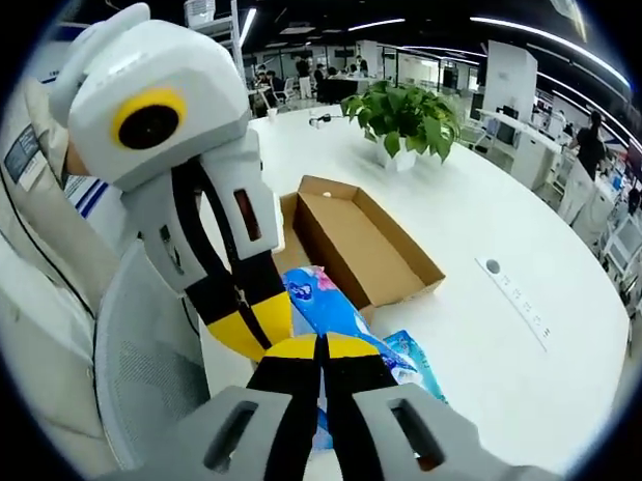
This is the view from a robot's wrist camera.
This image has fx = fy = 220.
range offset the point at [476, 103] behind the point at [393, 250]	295.9 centimetres
distance between the point at [316, 363] and the point at [393, 250]	35.6 centimetres
the point at [168, 234] vs the point at [476, 310] nearer	the point at [168, 234]
the point at [465, 84] camera depth	358.7 centimetres
sensor-to-point at [316, 363] distance	8.4 centimetres
depth of the point at [484, 369]	23.3 centimetres
